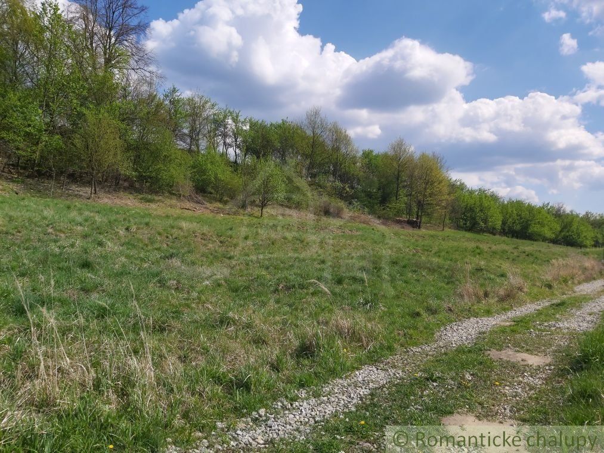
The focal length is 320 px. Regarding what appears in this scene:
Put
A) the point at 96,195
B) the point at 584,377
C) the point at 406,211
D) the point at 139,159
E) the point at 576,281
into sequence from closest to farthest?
the point at 584,377
the point at 576,281
the point at 96,195
the point at 139,159
the point at 406,211

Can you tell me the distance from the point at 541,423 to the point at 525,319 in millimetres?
7454

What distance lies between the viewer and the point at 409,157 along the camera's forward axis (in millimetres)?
58469

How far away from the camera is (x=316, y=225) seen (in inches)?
1176

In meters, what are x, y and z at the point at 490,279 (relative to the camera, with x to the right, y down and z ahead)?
(9.70, 2.72, 16.50)

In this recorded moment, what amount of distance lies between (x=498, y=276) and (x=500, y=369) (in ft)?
42.1

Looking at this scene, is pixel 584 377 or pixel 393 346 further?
pixel 393 346

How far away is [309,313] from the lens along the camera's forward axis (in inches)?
371

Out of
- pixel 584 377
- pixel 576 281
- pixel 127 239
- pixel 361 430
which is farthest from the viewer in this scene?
pixel 576 281

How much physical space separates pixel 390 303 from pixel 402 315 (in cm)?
98

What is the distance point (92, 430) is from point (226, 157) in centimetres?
5102

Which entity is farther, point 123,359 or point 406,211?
point 406,211

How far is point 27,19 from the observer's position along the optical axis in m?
26.6

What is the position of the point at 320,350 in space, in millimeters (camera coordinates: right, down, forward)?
(394, 2653, 6840)

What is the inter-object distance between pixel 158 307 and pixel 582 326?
40.8 feet

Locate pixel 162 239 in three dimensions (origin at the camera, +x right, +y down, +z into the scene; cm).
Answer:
(-718, 69, 1650)

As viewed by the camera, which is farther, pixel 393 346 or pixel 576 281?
pixel 576 281

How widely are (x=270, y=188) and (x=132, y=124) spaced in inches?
664

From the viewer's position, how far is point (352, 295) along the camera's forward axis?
1156 centimetres

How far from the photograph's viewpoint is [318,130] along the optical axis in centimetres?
5759

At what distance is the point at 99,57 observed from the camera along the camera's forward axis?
34.7 metres

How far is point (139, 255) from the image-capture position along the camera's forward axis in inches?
522

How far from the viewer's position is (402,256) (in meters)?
19.6
